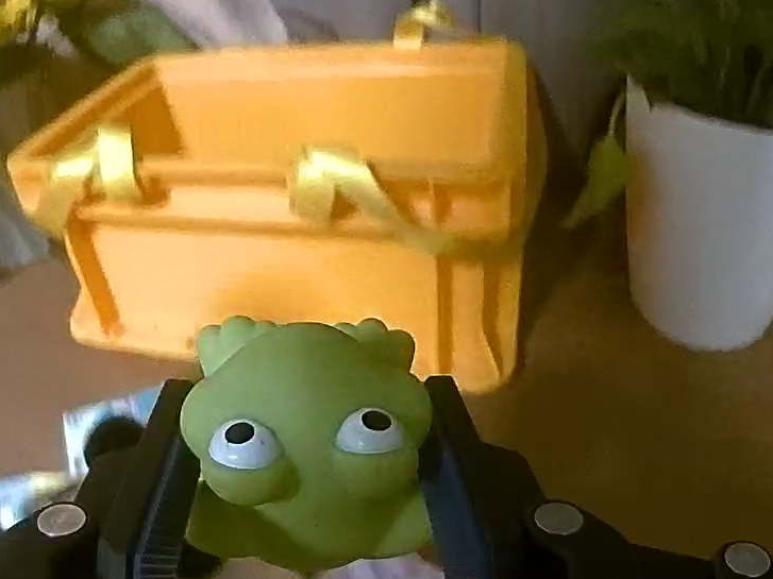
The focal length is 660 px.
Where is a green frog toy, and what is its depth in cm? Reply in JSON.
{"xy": [305, 427], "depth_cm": 9.5}
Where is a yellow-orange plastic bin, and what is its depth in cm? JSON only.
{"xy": [204, 240], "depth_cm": 35.0}
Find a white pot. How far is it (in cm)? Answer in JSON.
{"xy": [724, 202], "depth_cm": 28.2}
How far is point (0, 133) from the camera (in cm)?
45.4
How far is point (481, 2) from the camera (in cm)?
44.0
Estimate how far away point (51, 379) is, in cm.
40.1
